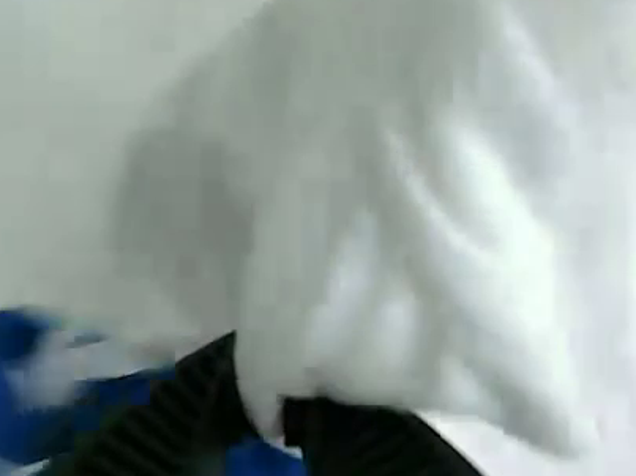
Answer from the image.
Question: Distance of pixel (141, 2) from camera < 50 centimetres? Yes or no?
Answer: yes

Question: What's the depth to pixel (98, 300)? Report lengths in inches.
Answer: 8.3 inches

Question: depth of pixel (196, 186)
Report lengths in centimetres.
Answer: 21.0 centimetres

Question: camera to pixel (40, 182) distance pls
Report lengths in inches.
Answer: 8.5 inches

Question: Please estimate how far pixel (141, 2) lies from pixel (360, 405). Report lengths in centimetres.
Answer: 15.5 centimetres

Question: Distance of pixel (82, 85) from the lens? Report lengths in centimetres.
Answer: 21.8 centimetres

